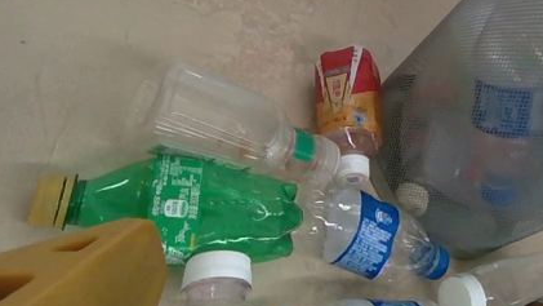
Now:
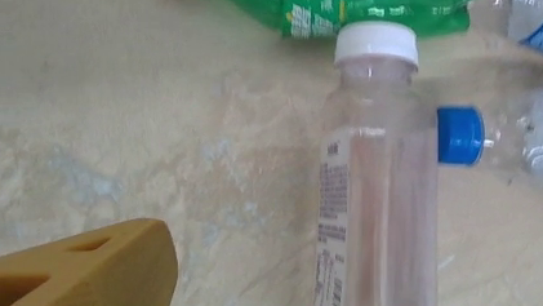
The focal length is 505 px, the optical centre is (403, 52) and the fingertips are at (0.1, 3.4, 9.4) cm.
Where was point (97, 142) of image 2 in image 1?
out of view
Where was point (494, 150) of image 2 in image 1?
out of view
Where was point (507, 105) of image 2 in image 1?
out of view
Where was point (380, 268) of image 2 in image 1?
out of view
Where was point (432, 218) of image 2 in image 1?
out of view
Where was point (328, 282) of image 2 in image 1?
out of view
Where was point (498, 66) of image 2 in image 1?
[316, 283]
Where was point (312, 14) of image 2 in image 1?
[167, 247]
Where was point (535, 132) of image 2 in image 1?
out of view
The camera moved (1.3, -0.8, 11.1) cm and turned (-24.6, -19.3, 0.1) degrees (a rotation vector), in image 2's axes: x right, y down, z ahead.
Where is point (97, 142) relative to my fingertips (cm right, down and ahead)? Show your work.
In image 1: out of view, so can't triangulate
Depth ≈ 22.2 cm
Right of the camera ≈ -13.6 cm
Down from the camera ≈ 4.0 cm
Offset = (right, down, depth) - fingertips = (-13.6, 4.0, 22.2) - (0.1, 3.4, 9.4) = (-13.7, 0.6, 12.8) cm
Between the fingers? no
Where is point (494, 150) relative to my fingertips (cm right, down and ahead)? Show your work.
In image 1: out of view, so can't triangulate
Depth ≈ 25.4 cm
Right of the camera = (x - centre x) · depth / focal length = (494 - 403) · 25.4 / 505 = 4.6 cm
Down from the camera = (y - centre y) · depth / focal length = (150 - 52) · 25.4 / 505 = 4.9 cm
Offset = (right, down, depth) - fingertips = (4.6, 4.9, 25.4) - (0.1, 3.4, 9.4) = (4.5, 1.5, 16.0) cm
Between the fingers? no
